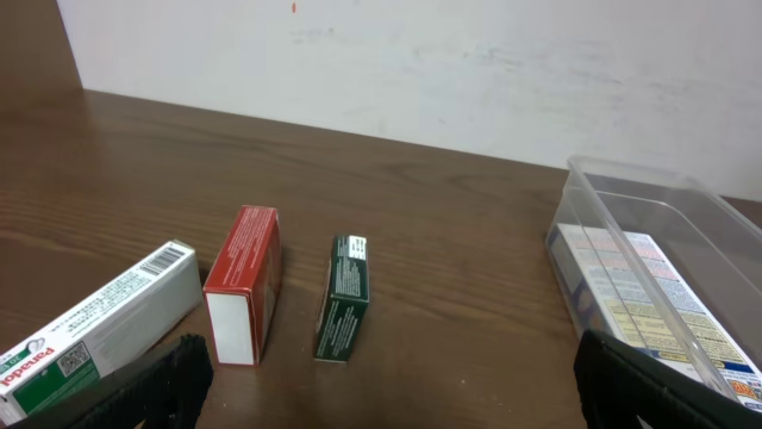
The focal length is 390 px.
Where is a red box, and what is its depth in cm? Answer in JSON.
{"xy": [242, 287], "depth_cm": 22.2}
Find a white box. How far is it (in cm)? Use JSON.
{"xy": [104, 333], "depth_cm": 21.9}
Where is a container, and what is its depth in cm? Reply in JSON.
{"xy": [655, 248], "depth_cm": 38.4}
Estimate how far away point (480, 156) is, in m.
0.598
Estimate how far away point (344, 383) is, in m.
0.259
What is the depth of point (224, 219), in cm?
39.0
